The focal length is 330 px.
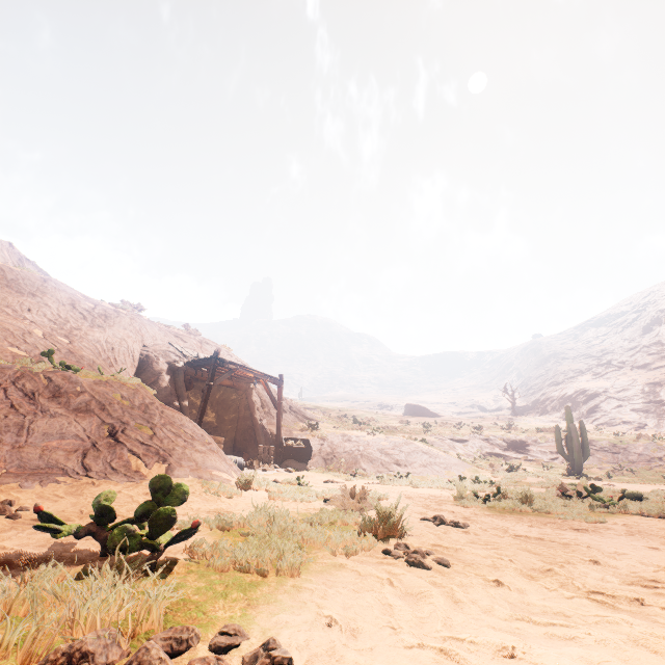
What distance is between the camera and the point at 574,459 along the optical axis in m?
19.8

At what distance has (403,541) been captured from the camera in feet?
11.6

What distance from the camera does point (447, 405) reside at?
75125 millimetres

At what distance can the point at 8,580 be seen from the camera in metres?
2.12

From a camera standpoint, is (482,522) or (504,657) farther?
(482,522)

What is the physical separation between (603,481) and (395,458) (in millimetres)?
11027

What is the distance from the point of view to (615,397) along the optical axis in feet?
157

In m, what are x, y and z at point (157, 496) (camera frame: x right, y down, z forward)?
(-1.45, 1.35, 2.75)

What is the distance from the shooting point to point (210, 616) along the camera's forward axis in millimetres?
1707

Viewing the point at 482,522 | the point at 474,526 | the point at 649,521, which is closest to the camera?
the point at 474,526

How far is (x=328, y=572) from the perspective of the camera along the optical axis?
8.30 ft

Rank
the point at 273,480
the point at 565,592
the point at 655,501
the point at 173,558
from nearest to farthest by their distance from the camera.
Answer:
1. the point at 565,592
2. the point at 173,558
3. the point at 655,501
4. the point at 273,480

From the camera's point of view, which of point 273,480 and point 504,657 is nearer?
point 504,657

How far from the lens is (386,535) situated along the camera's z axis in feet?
12.2

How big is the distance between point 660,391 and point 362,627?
61172 millimetres

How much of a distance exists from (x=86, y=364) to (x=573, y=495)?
50.5ft

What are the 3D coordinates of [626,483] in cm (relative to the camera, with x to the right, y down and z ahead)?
(1490, 767, 1688)

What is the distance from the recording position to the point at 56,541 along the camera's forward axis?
118 inches

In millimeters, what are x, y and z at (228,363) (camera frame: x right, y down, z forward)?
(-4812, 1412, 15320)

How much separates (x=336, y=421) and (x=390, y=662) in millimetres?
24712

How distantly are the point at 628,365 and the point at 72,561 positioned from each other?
257 feet

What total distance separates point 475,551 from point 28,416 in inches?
318

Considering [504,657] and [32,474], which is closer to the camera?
[504,657]
